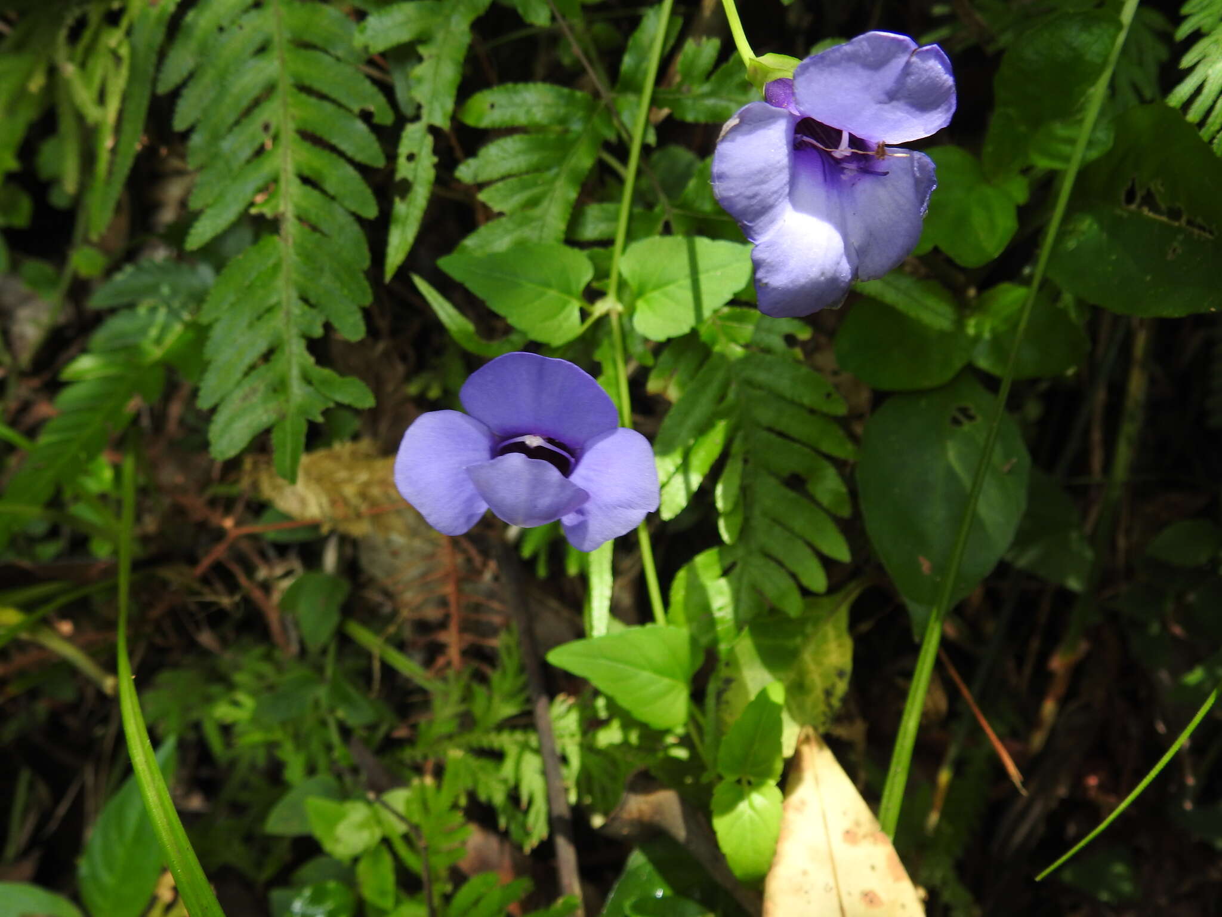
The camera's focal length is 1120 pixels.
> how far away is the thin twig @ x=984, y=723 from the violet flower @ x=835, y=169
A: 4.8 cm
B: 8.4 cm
B
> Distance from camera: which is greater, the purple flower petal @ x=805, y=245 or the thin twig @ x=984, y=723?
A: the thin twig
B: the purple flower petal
A
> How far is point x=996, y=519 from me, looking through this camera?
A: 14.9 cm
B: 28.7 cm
A
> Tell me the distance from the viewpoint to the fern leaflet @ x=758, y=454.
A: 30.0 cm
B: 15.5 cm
B
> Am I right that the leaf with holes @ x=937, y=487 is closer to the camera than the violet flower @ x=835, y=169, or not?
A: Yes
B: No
B
